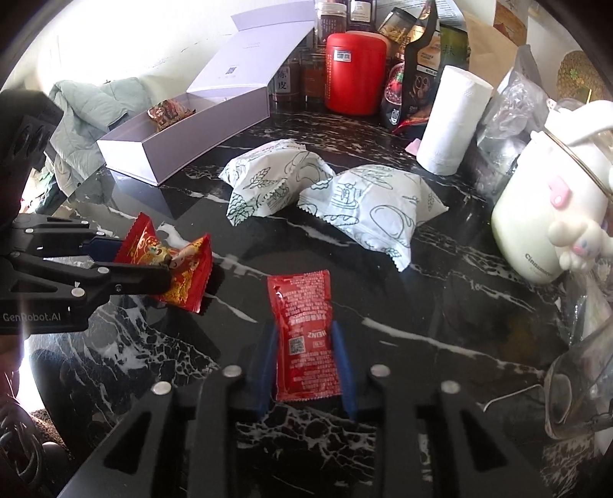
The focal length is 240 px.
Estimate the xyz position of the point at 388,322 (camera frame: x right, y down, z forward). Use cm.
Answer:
(5.1, 3.5, 13.4)

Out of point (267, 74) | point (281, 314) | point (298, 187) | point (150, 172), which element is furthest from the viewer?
point (267, 74)

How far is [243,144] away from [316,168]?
0.562 feet

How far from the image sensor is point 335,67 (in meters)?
0.281

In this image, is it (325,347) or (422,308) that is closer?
(325,347)

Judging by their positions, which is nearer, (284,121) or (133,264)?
(133,264)

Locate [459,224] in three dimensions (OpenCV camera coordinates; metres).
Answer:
(0.147, -0.039, 0.186)

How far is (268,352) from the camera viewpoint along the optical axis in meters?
0.092

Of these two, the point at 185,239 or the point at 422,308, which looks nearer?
the point at 422,308

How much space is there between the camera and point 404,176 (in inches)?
5.74

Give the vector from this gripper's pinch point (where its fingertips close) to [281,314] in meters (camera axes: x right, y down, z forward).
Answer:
(-0.014, -0.008, 0.003)

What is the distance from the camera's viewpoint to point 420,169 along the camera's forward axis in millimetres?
240

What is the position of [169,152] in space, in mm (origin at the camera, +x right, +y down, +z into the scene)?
(-157, -132, 219)

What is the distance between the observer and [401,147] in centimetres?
27.4

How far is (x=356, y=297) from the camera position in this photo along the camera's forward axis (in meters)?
0.145

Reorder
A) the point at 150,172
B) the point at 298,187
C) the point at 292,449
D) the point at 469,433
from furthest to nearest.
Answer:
the point at 150,172
the point at 298,187
the point at 292,449
the point at 469,433

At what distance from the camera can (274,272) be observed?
15.6cm

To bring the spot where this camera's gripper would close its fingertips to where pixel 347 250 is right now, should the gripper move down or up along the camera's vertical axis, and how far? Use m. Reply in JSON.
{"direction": "up", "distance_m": 0.047}

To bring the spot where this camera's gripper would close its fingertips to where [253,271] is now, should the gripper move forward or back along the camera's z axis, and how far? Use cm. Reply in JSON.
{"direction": "forward", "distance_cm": 2.7}

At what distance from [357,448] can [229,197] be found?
0.709 feet

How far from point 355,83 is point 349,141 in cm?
13.7

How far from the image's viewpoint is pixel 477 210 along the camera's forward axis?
20.0 centimetres

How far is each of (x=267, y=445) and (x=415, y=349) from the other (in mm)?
99

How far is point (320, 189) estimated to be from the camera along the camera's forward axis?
0.502 ft

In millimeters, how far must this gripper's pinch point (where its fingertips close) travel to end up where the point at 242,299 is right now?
45

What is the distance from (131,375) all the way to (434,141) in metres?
0.347

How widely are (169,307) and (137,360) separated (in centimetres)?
4.4
